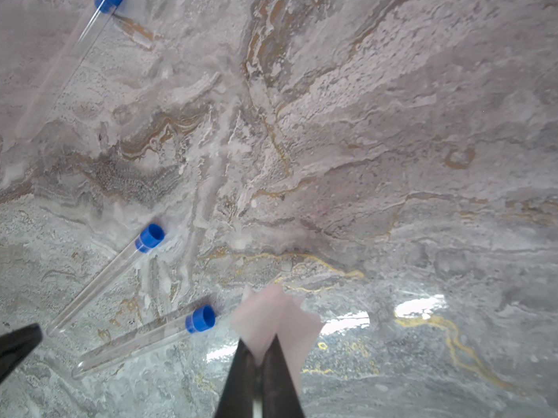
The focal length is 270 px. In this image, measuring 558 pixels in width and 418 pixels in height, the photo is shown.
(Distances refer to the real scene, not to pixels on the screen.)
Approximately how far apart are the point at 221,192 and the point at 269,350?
0.418ft

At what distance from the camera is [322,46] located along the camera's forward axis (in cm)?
16.8

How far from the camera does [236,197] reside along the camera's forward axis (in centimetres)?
19.1

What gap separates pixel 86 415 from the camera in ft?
0.82

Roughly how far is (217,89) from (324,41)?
77 millimetres

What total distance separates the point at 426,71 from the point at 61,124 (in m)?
0.29

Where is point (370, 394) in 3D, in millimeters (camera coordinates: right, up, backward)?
(59, -113, -185)

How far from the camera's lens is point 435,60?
156 millimetres

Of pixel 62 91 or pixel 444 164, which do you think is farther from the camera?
pixel 62 91

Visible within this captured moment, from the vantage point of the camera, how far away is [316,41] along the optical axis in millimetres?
168

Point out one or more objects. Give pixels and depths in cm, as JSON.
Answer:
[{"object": "white wipe", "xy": [275, 317], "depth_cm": 9.0}]

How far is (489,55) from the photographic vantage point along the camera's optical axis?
0.15m

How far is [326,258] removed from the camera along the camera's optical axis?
18.2 centimetres

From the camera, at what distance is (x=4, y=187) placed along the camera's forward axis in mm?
246

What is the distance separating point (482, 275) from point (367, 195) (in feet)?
0.24

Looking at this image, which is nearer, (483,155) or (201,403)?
(483,155)

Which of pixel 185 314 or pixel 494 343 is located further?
pixel 185 314

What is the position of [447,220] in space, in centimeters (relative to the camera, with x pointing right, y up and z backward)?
(9.7, -0.6, -16.5)
